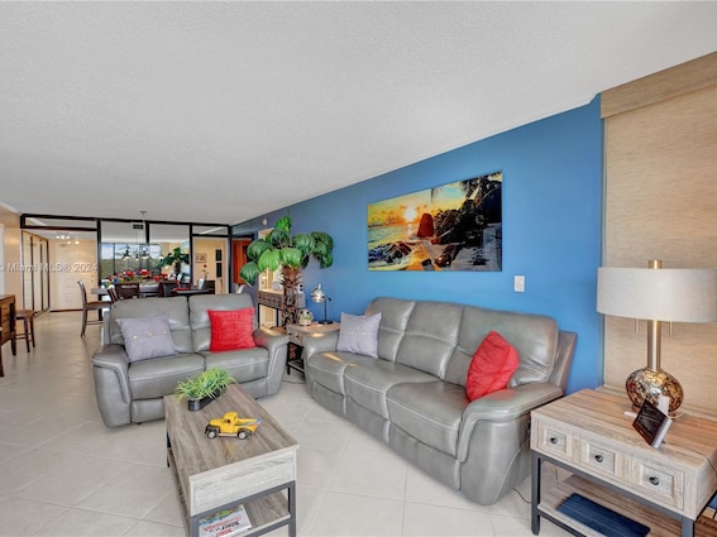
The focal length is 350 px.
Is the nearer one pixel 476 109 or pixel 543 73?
pixel 543 73

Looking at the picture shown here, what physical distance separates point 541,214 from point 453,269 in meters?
0.88

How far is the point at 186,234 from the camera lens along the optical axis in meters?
8.68

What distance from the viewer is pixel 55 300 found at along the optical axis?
9.38 meters

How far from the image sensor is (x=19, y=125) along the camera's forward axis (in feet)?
7.98

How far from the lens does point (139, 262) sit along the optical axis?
26.8 ft

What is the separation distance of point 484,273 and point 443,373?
2.97 feet

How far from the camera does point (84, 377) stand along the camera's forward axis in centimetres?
395

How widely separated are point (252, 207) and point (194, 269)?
3.67 m

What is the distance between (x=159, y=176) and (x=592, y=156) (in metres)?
4.20

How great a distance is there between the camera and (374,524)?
70.5 inches

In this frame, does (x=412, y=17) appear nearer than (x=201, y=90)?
Yes

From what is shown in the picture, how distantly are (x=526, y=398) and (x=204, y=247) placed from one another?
10.1m

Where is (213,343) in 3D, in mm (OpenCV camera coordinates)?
(-1512, 771, 3507)

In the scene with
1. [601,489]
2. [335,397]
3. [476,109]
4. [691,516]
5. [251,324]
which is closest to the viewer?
[691,516]

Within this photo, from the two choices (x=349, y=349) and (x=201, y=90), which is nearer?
(x=201, y=90)

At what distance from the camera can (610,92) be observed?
7.20ft

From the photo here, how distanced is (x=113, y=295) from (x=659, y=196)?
7.40 m

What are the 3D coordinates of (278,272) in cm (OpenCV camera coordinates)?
(-152, 7, 644)

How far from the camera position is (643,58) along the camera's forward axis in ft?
6.14

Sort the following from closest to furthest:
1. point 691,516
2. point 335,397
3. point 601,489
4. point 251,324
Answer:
point 691,516
point 601,489
point 335,397
point 251,324

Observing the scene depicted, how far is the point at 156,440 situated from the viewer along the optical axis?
257 cm

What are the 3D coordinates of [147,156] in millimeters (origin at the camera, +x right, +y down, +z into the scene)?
(-2029, -1078, 3214)
